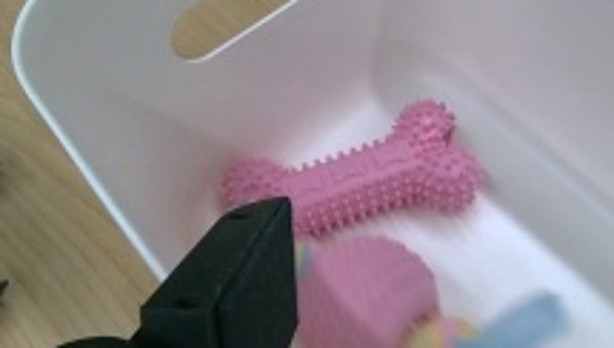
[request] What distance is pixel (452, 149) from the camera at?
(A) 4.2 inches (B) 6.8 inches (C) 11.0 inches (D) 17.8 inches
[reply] C
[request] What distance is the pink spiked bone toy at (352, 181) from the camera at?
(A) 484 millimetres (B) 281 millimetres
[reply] B
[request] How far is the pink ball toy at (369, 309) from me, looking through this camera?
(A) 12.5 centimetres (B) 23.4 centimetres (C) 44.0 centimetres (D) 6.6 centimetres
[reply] B
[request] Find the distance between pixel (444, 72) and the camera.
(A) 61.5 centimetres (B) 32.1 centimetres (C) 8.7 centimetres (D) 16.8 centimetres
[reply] B
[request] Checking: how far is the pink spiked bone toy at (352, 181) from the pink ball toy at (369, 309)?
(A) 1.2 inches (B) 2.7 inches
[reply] B
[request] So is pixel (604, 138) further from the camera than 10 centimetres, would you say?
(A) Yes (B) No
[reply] A
